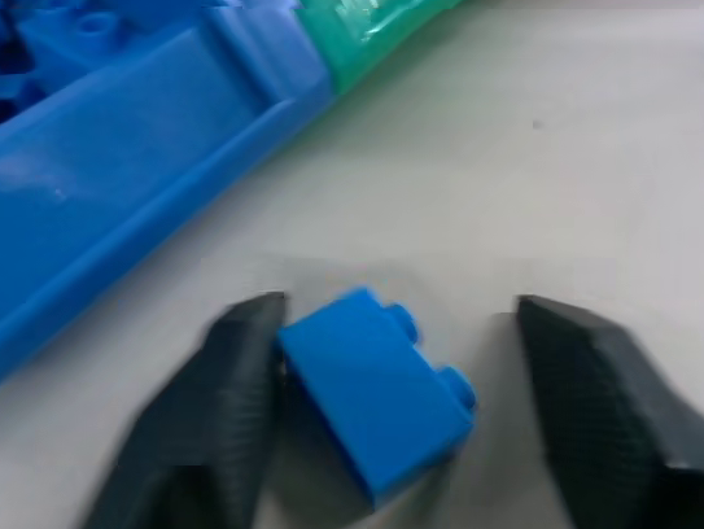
> Find out if the small blue studded plastic brick at (x=375, y=390) is farther than 1 inch from the camera
Reply YES or NO.
YES.
> Between pixel (x=275, y=284) and pixel (x=410, y=485), which is further from where the shot was taken?
Pixel (x=275, y=284).
> distance from camera to pixel (x=245, y=101)?
3.8 inches.
> Is pixel (x=324, y=244) set back farther from the camera than pixel (x=309, y=428)? Reply YES or NO.
YES.
> Give me the depth of pixel (x=582, y=339).
3.1 inches.
> What distance is pixel (x=103, y=258) from the camera at?
3.2 inches.
> need distance the small blue studded plastic brick at (x=375, y=390) to pixel (x=103, y=258)
1.9 inches.
> what is distance between pixel (x=324, y=244) and pixel (x=309, y=428)
1.7 inches.
